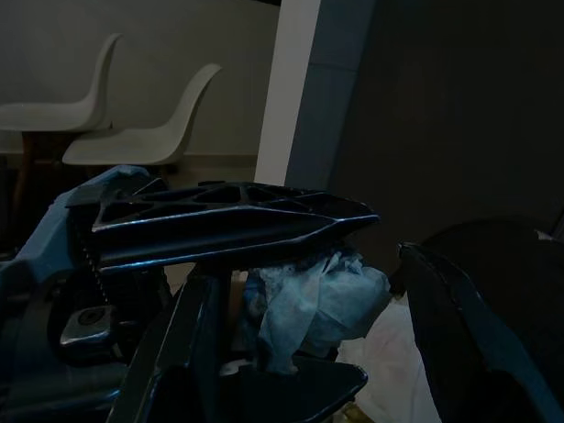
point [138, 353]/point [218, 203] farther from lens: Point [218, 203].
range to point [148, 255]: 98 mm.
distance camera to point [314, 235]: 101 mm.
distance from point [314, 235] to point [218, 203]: 27 mm.
point [294, 217] distance from point [52, 380]: 78 mm.
range to point [102, 270]: 99 mm.
